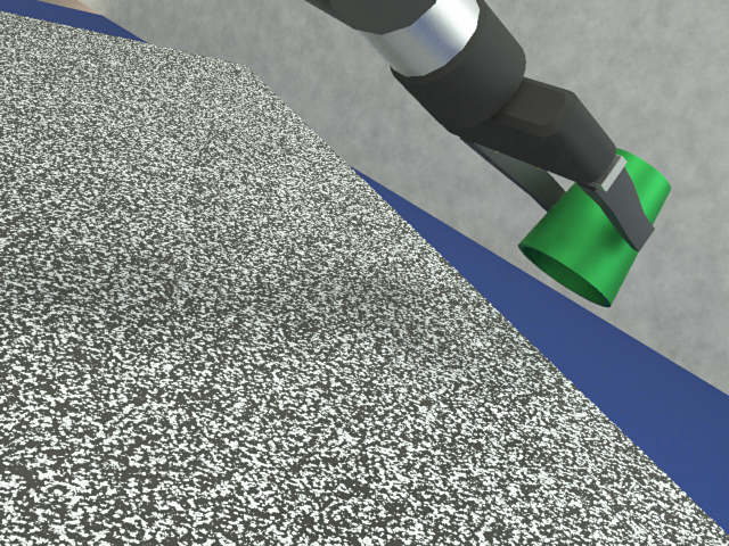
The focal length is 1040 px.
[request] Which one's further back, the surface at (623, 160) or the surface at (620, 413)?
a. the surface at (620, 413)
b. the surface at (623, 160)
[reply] a. the surface at (620, 413)
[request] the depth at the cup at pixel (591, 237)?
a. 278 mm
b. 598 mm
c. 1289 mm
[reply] b. 598 mm
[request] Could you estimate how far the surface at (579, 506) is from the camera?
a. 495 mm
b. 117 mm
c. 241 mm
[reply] a. 495 mm
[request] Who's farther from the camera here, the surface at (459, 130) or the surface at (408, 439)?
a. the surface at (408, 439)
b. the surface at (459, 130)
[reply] b. the surface at (459, 130)
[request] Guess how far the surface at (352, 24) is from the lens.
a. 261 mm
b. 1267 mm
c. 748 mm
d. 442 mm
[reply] d. 442 mm
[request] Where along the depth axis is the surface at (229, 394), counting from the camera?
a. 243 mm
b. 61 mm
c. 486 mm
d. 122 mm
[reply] c. 486 mm
